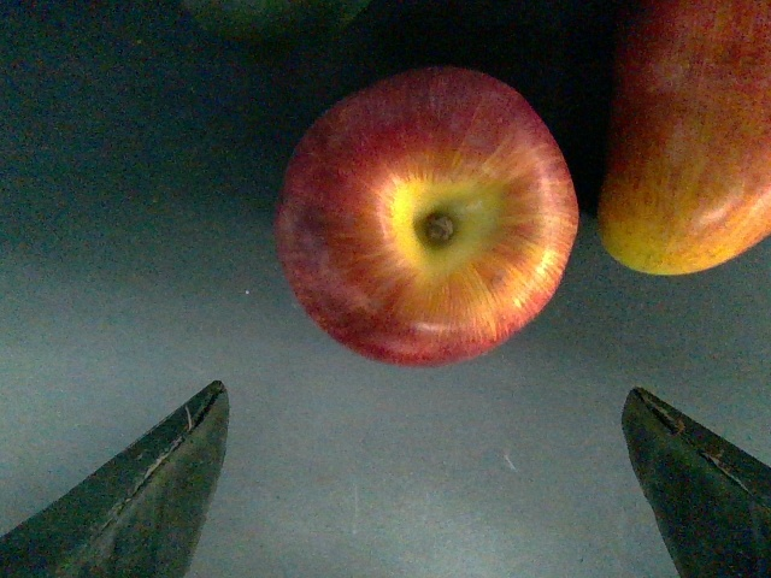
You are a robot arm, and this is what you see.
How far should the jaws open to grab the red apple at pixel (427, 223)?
Looks like 7.4 centimetres.
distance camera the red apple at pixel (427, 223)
I'd say 11.4 centimetres.
